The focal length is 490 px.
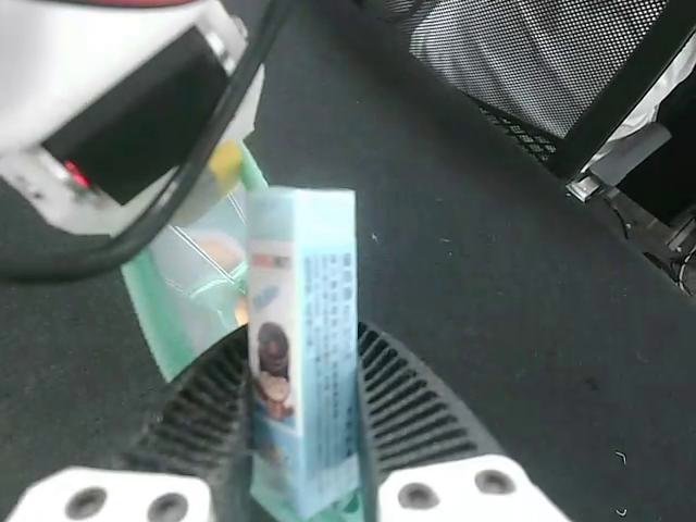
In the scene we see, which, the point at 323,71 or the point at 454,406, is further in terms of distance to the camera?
the point at 323,71

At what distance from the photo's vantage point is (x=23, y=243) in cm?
30.8

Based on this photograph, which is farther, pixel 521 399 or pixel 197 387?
pixel 521 399

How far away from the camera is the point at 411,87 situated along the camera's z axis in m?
0.47

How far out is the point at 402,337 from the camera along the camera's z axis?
1.081 ft

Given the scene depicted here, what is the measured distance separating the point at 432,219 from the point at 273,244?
30.0cm

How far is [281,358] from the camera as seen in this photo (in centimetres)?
10.5

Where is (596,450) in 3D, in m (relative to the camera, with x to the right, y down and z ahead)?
(0.163, 0.126, 0.316)

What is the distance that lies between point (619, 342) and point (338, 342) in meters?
0.33

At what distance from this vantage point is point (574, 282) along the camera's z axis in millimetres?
387

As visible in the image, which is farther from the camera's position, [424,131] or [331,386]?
[424,131]

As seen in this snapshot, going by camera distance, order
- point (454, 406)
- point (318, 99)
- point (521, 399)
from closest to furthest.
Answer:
1. point (454, 406)
2. point (521, 399)
3. point (318, 99)

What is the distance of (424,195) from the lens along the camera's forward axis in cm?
40.3

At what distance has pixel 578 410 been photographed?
32.8cm

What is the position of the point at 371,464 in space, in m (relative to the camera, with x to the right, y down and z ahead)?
(0.005, 0.037, 0.087)

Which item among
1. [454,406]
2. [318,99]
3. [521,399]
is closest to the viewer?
[454,406]

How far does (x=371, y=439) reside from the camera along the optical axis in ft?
0.30

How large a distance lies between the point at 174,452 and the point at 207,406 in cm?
1.1

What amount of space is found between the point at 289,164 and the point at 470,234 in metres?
0.15

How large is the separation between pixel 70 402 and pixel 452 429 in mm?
249

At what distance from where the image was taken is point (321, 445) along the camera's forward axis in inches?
4.25

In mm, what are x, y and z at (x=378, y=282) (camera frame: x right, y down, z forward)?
(26, 20, 348)

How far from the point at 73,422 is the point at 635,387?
14.10 inches
